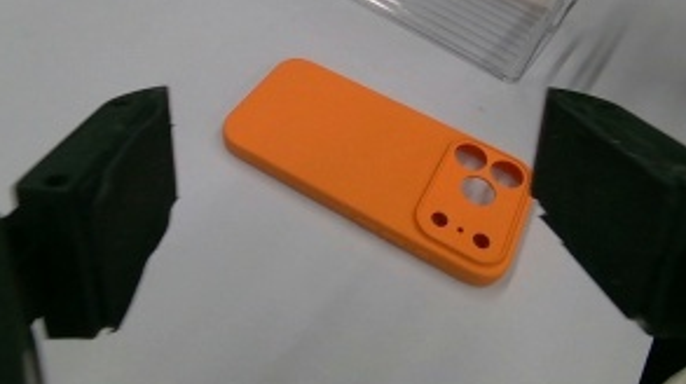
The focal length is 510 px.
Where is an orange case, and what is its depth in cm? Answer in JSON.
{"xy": [424, 183], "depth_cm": 24.9}
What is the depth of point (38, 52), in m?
0.296
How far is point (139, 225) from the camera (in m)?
0.081
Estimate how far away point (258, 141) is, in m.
0.255
